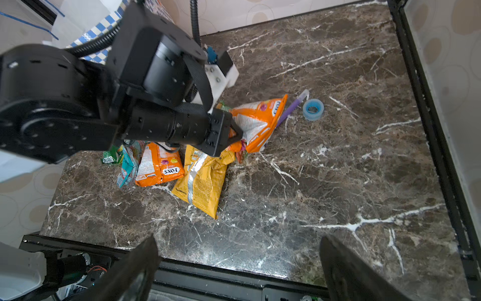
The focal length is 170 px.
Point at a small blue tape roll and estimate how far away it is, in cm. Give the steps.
Position in the image: (313, 102)
Endpoints: (312, 120), (314, 98)
Size in the image = √((314 - 312)² + (120 - 98)²) = 22 px
Physical size ≈ 5.5 cm
Distance from the camera = focal length · physical size / size in the image = 170 · 5.5 / 22 = 42.5 cm
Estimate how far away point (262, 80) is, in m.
0.517
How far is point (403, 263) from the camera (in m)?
0.311
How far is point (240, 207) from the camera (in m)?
0.418
